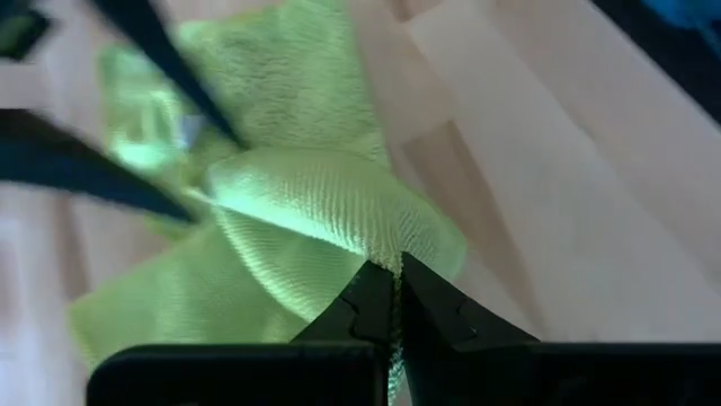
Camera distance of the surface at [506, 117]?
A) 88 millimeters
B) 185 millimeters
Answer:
B) 185 millimeters
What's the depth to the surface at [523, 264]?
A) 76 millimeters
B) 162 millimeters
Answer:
B) 162 millimeters
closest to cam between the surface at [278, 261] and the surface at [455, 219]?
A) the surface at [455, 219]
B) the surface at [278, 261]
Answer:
B) the surface at [278, 261]
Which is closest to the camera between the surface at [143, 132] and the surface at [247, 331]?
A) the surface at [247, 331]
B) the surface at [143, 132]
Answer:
A) the surface at [247, 331]
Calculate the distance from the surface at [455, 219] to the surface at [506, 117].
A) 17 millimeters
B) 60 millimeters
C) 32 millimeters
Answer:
B) 60 millimeters
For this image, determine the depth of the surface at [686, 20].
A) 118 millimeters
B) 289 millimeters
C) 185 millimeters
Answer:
C) 185 millimeters
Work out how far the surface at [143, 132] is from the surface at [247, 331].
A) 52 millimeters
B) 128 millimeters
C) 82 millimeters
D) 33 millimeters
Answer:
B) 128 millimeters
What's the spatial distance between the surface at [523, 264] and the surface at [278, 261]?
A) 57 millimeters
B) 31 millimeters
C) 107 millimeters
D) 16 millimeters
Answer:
C) 107 millimeters
